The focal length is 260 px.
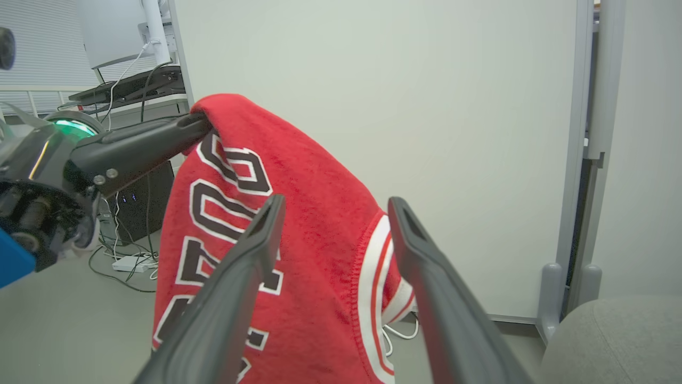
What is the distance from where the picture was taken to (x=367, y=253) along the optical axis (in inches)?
5.93

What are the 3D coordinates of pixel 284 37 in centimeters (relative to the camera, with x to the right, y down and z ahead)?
(-13.6, -39.2, 65.6)

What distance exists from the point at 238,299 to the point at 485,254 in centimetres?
72.4

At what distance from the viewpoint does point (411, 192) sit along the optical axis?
67.0 cm

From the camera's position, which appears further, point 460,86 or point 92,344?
point 92,344

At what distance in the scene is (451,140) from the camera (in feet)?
1.981

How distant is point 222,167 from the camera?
14.3cm

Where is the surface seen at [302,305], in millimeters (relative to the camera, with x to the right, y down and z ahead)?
(-19, 60, 137)

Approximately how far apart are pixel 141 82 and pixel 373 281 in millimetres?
1171

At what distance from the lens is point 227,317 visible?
64 mm

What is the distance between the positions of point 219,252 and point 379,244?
0.293 feet

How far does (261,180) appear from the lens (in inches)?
5.66

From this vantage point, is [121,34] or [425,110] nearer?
[425,110]

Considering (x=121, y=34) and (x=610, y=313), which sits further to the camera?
(x=121, y=34)

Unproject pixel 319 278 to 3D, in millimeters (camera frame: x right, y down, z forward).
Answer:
(-10, 48, 142)

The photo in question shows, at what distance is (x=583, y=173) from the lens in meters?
0.542

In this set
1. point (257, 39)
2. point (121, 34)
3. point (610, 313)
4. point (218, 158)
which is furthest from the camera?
point (121, 34)

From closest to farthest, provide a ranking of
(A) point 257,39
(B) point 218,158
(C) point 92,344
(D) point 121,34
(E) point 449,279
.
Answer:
1. (E) point 449,279
2. (B) point 218,158
3. (A) point 257,39
4. (C) point 92,344
5. (D) point 121,34

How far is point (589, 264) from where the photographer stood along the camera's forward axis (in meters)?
0.583

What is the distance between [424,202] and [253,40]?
2.029 ft

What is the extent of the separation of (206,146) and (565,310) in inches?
34.24

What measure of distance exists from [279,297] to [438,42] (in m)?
0.614

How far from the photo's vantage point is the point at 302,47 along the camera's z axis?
0.650 m
